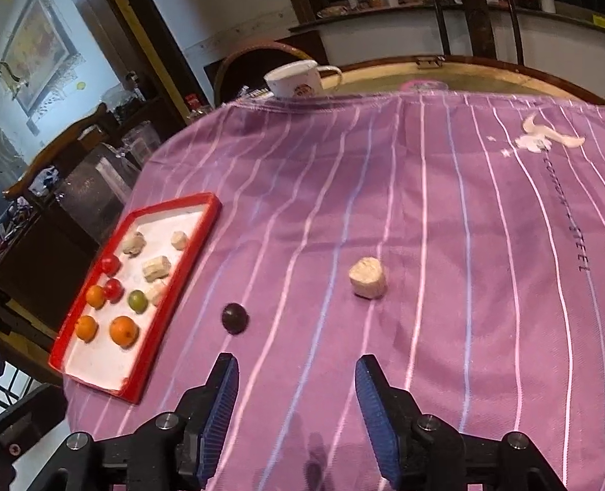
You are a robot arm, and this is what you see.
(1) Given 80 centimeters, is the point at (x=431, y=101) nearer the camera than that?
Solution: yes
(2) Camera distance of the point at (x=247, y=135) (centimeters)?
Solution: It's roughly 56.2 centimeters from the lens.
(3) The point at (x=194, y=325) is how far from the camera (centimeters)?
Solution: Looks like 30.6 centimeters.
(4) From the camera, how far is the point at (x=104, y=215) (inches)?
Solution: Around 30.7 inches.
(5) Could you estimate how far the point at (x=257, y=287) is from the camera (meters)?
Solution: About 0.315 meters.
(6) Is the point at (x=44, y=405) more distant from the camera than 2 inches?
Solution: yes
